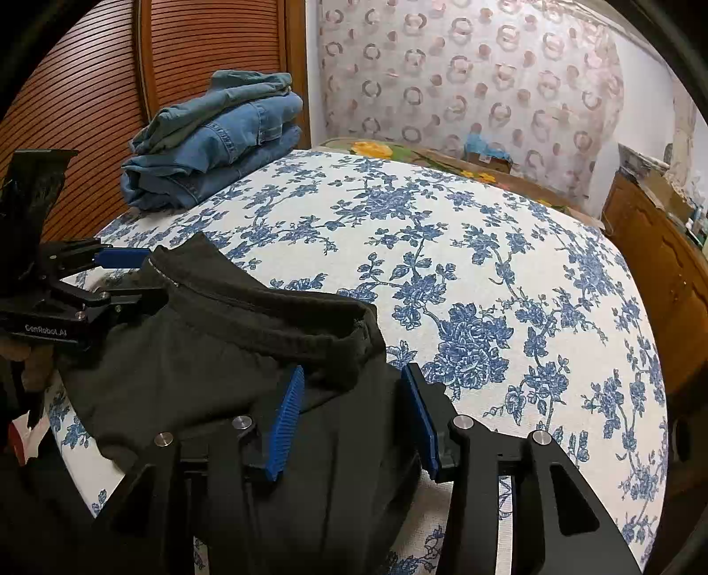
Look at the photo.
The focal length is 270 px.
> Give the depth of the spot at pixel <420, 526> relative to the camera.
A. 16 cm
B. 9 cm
B.
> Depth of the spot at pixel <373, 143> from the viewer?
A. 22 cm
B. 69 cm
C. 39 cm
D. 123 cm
D.
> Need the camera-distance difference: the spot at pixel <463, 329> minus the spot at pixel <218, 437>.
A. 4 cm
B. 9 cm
B.
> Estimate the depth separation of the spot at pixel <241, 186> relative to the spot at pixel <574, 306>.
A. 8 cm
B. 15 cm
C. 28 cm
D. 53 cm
B.
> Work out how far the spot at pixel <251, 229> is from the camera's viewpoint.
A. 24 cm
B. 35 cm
A.
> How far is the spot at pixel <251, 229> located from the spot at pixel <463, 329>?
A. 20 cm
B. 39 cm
A.
